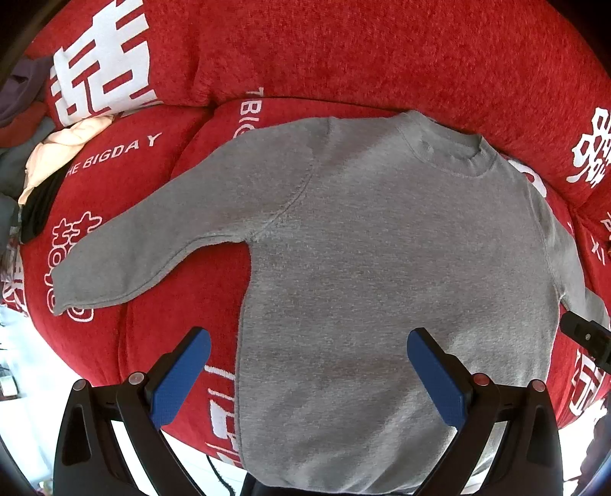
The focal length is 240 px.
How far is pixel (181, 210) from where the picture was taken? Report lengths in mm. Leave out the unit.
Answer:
242
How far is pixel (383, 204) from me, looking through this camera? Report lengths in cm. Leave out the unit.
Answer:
22.6
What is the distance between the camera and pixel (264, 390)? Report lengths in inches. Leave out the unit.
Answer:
7.3
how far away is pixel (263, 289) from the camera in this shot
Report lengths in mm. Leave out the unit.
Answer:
205
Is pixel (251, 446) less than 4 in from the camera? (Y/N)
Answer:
N
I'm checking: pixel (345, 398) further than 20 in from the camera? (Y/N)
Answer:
N
